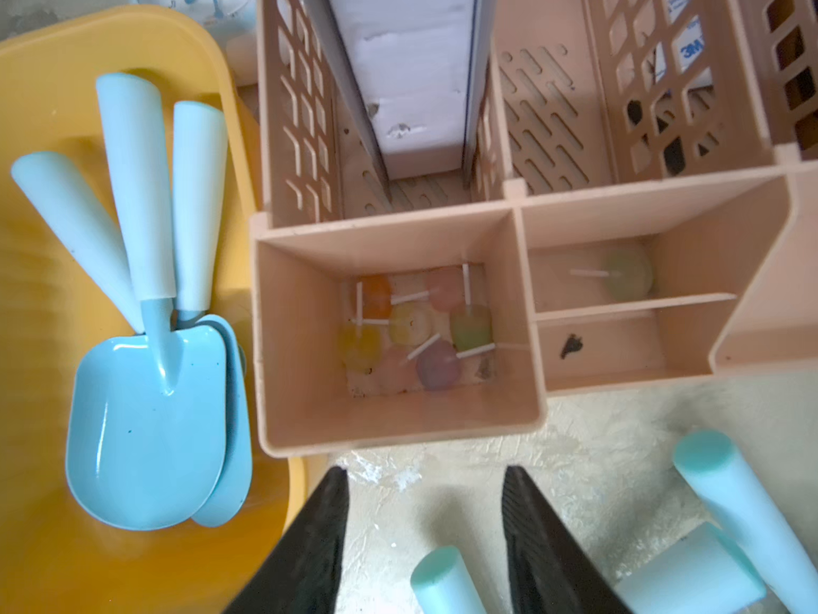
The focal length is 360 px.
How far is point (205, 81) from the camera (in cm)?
18.4
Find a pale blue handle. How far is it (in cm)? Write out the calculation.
Position in the image: (51, 182)
Edge pixels: (30, 154), (133, 292)
Size in the image = sqrt((133 - 30)**2 + (292 - 154)**2) = 172 px
Physical size ~ 8.2 cm
Depth = focal length * physical size / size in the image = 360 * 8.2 / 172 = 17.2 cm
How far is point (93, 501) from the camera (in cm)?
16.3
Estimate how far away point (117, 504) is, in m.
0.16
